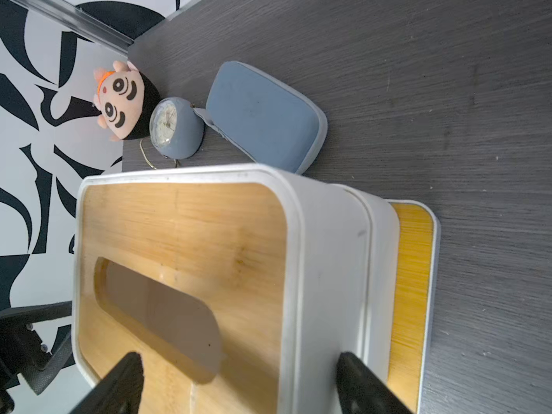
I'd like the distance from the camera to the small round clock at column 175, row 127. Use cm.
37.2 cm
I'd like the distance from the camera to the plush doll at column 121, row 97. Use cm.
40.9 cm
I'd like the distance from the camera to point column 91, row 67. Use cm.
54.1 cm
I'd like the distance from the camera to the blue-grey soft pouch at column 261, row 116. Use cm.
30.2 cm
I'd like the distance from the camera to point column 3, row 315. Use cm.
17.3 cm
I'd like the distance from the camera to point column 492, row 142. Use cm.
22.7 cm
